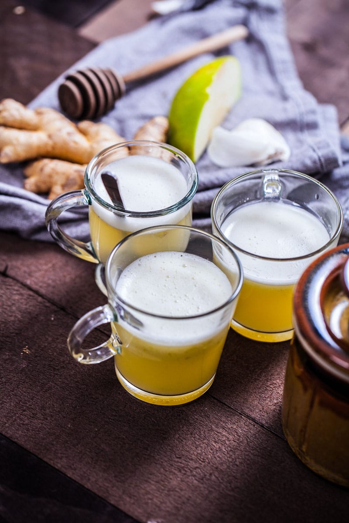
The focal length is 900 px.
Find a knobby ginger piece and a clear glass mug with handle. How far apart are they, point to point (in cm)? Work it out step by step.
Knobby ginger piece: at (53, 177), depth ≈ 59.1 cm
Clear glass mug with handle: at (165, 313), depth ≈ 45.2 cm
Gap in the image plane ≈ 11.1 cm
Depth gap = 59.1 - 45.2 = 13.9 cm
Distance = sqrt(gap in the image plane^2 + depth gap^2) = sqrt(11.1^2 + 13.9^2) = 17.8 cm
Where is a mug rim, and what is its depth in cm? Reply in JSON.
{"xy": [186, 228], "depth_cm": 47.3}
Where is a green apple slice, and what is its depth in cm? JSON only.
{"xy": [203, 104], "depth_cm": 60.4}
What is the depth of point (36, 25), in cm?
73.9
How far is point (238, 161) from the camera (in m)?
0.61
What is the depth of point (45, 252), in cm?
56.4
